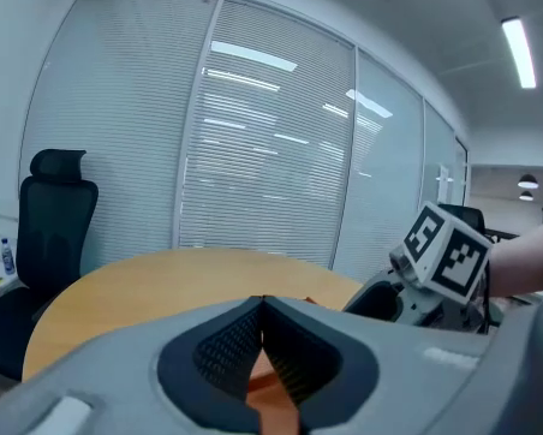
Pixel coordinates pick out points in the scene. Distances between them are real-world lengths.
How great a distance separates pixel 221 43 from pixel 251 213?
1.070 m

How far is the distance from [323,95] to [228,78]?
0.656m

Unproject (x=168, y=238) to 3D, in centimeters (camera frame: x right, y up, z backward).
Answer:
(-57.5, -12.3, -93.3)

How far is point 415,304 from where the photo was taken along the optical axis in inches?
5.95

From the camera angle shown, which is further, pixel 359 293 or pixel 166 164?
pixel 166 164

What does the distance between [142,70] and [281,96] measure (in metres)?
0.844

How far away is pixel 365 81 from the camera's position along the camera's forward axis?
1190 mm

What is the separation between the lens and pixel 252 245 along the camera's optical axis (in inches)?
43.21

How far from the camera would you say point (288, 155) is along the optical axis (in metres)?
1.078

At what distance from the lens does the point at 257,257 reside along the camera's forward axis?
88.9 centimetres

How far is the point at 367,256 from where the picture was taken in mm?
1480

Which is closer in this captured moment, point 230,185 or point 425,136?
point 230,185

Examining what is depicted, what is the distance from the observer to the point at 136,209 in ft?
2.765

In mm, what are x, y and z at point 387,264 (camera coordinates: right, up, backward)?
(1157, -485, -1625)

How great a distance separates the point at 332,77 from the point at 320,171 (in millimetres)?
731

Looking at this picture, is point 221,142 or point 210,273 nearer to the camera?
point 210,273

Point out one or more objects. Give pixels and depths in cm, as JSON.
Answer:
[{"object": "round wooden table", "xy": [172, 274], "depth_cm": 56.9}]

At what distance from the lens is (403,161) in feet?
4.844
